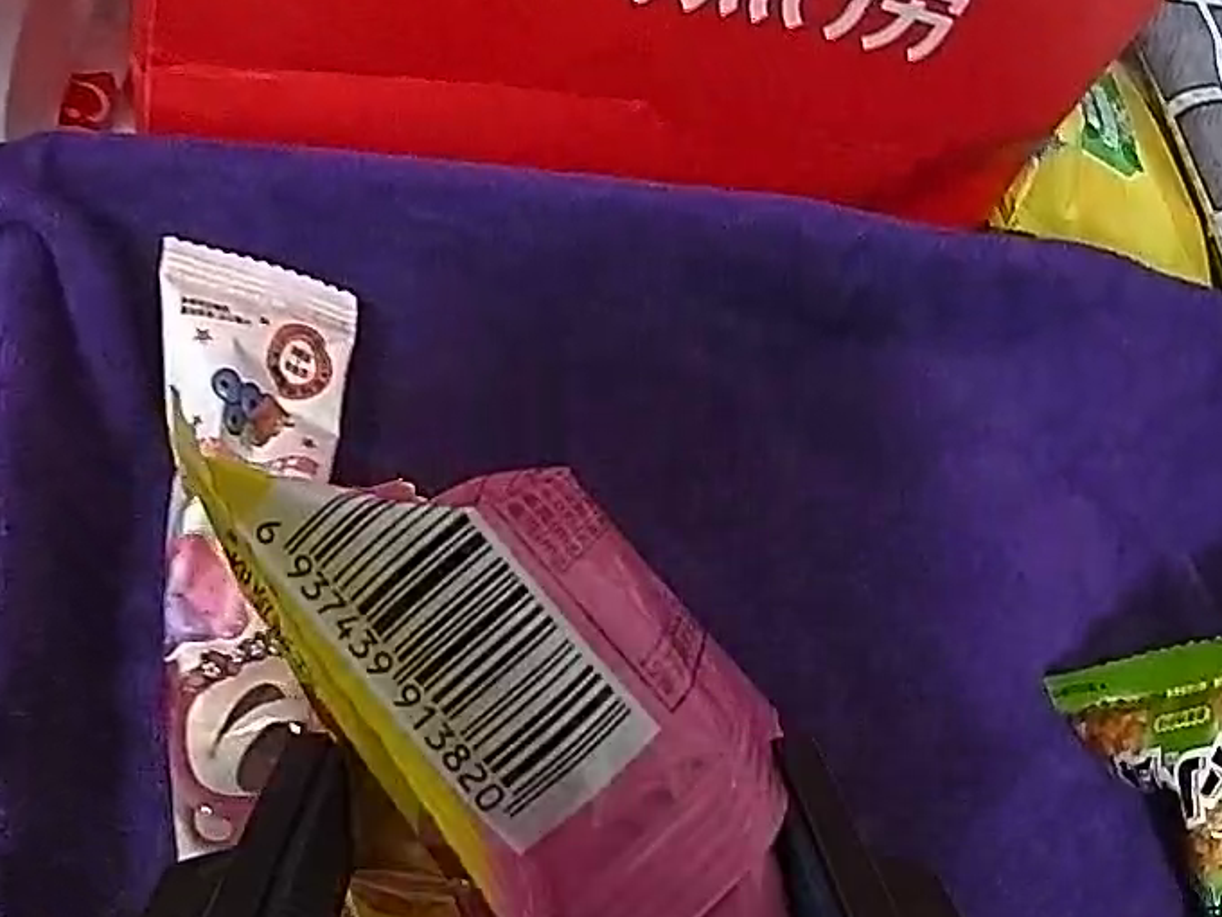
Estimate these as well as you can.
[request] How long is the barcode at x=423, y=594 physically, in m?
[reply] Around 0.04 meters.
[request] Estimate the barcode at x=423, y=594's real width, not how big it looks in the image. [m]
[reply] Around 0.02 meters.
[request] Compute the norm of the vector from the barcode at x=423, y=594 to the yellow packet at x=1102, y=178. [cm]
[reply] Around 27 centimeters.
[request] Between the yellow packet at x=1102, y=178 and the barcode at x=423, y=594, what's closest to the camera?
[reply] The barcode.
